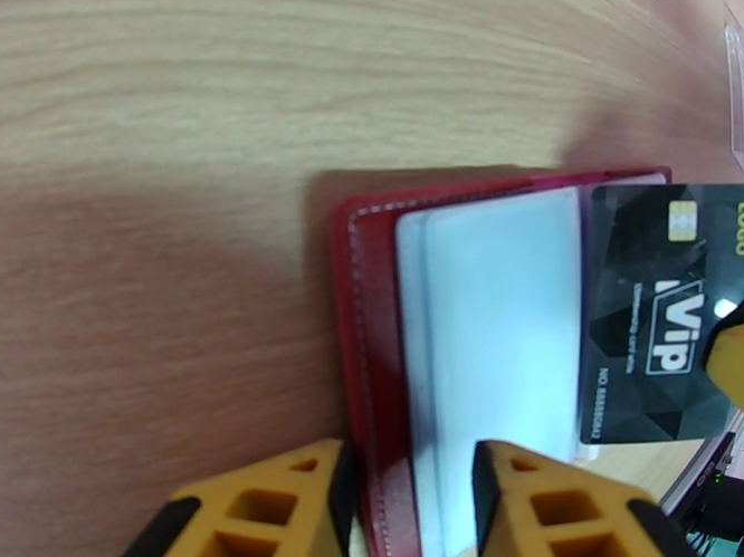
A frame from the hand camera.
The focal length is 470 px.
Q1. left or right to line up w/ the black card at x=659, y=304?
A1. right

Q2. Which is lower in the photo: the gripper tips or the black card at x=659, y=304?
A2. the gripper tips

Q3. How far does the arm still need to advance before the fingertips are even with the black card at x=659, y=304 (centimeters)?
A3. 3.8

